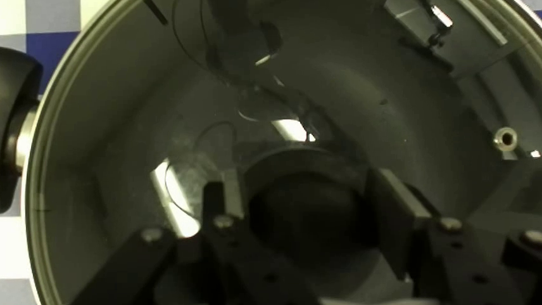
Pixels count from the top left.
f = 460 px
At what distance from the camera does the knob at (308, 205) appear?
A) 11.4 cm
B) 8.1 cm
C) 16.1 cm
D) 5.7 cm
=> C
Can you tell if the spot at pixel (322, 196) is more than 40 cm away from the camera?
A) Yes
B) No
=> B
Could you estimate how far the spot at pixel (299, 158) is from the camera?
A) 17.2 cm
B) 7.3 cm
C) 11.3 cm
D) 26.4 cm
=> A
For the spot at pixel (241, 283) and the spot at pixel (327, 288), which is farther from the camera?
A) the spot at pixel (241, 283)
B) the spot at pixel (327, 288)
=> B
